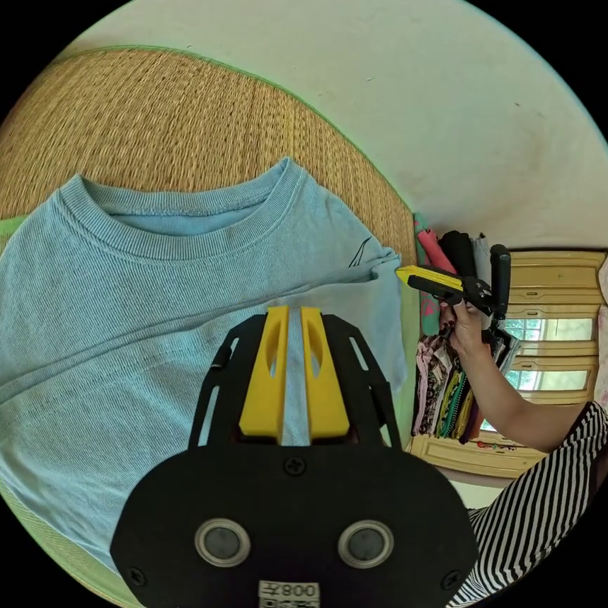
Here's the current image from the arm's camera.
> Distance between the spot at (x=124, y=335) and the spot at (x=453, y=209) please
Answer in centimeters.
104.1 centimeters.
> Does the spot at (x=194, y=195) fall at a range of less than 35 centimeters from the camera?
Yep.
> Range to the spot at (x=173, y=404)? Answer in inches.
5.7 inches.
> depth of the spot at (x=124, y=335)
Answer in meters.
0.124 meters.
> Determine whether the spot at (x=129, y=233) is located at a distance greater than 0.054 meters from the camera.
Yep.
